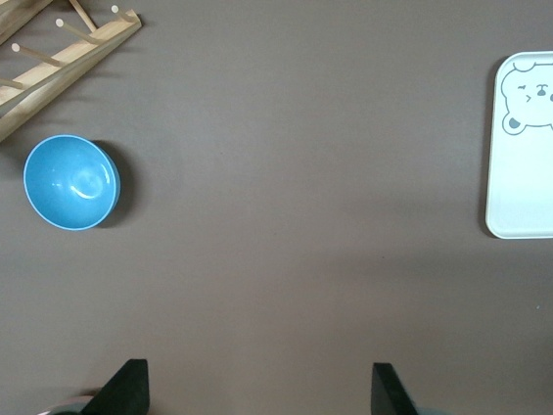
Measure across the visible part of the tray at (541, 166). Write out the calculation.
Actual span ≈ 26.8 cm
Edge pixels: (540, 52), (540, 237)
Span in the image = 237 - 52 = 185 px
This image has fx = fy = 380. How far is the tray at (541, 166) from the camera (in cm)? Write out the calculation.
Distance = focal length * actual span / span in the image = 380 * 26.8 / 185 = 55.0 cm
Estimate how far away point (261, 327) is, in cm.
62.1
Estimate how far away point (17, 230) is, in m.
0.602
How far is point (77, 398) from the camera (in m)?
0.640
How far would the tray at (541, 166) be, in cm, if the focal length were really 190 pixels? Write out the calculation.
Distance = focal length * actual span / span in the image = 190 * 26.8 / 185 = 27.5 cm
